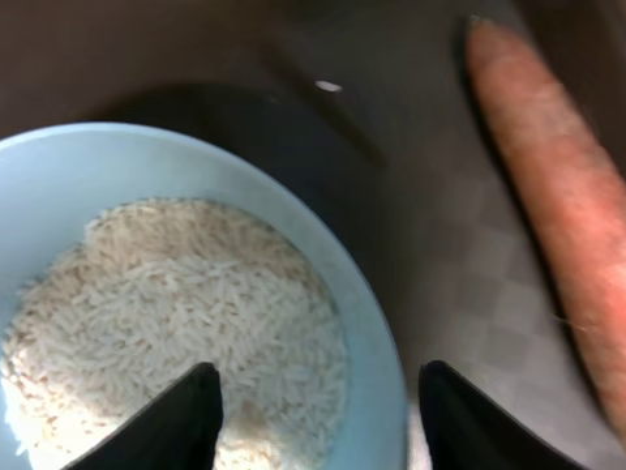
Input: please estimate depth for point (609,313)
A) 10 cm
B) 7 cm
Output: A
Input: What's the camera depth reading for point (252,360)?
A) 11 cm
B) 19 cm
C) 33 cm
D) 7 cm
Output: A
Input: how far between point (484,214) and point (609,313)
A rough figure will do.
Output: 4 cm.
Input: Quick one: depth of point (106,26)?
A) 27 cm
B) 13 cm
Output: B
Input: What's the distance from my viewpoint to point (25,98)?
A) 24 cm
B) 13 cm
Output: B
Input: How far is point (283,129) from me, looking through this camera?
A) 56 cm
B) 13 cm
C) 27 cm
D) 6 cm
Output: B
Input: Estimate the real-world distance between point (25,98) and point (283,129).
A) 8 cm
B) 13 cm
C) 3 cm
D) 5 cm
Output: A
